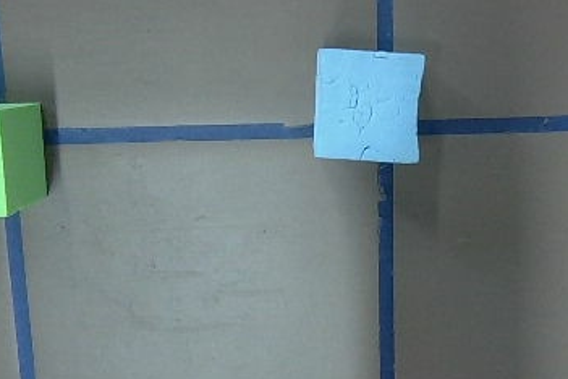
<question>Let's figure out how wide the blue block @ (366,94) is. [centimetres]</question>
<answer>The blue block @ (366,94): about 5.5 centimetres.</answer>
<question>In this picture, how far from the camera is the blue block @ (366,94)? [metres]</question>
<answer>About 0.411 metres from the camera.</answer>
